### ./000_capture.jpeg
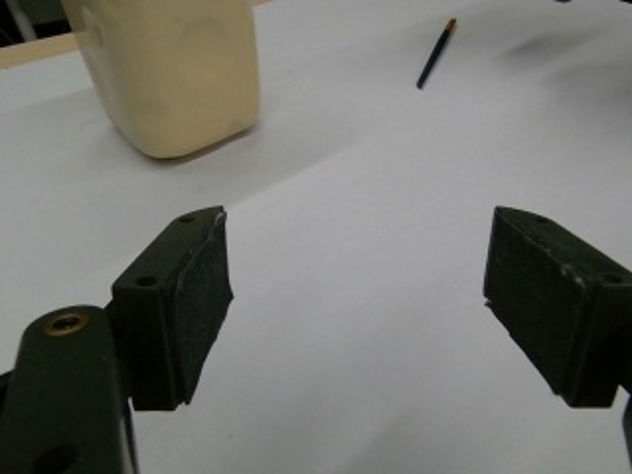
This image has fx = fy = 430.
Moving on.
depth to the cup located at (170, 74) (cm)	22.2
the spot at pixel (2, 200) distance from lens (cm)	23.9
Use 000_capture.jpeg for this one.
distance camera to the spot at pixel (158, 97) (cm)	22.7
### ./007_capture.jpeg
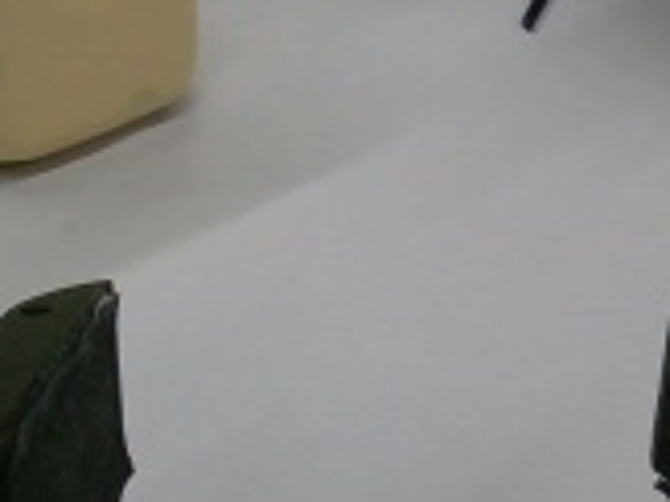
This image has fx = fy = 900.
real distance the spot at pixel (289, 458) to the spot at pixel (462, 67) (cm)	18.2
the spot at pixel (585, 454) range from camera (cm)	19.6
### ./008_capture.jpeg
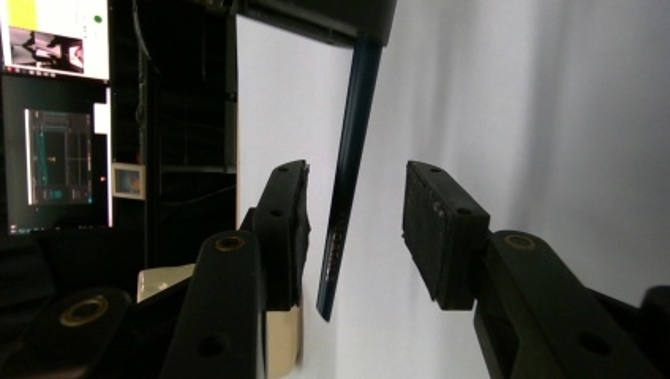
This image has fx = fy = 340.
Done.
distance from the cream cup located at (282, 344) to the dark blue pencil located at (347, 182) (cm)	20.4
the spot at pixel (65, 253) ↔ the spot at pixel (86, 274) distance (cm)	11.8
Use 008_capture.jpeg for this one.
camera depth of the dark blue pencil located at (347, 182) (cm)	9.4
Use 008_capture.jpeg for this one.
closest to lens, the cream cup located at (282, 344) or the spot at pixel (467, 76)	spot at pixel (467, 76)
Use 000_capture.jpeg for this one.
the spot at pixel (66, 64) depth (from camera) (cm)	35.8
